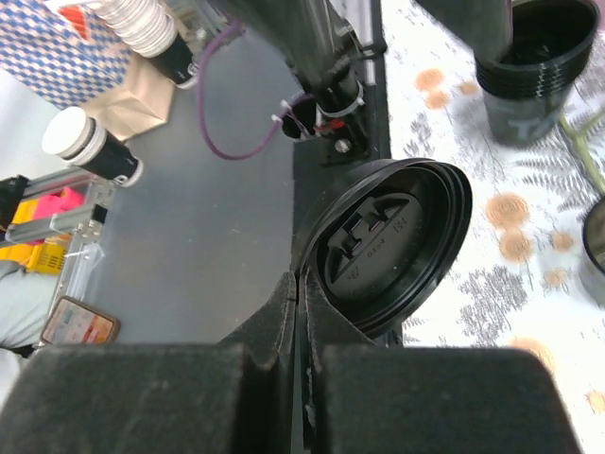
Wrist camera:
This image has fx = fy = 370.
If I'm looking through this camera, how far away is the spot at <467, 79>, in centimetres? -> 46.5
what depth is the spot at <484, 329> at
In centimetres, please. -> 34.7
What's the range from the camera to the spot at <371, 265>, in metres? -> 0.174
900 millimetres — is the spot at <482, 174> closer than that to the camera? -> yes
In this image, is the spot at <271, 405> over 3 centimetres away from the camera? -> yes
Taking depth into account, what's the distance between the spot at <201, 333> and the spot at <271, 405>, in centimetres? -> 46.1
